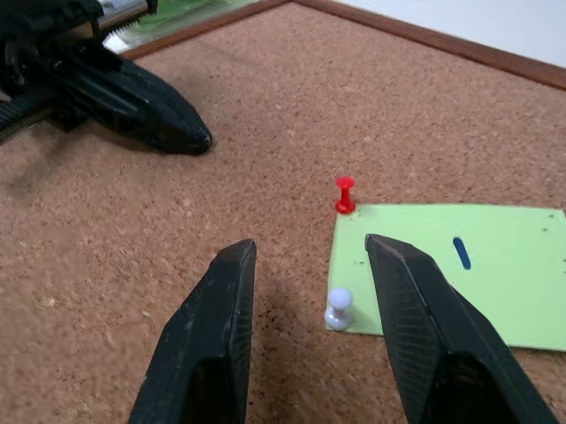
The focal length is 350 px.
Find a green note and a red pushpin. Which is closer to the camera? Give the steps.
Green note: at (514, 282), depth ≈ 10.4 cm
Red pushpin: at (345, 205), depth ≈ 12.9 cm
Compare the depths: 10.4 < 12.9
Closer: green note
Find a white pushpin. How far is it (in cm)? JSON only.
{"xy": [339, 317], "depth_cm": 9.9}
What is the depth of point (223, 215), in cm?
13.6
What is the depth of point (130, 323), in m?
0.11
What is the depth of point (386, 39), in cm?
22.6
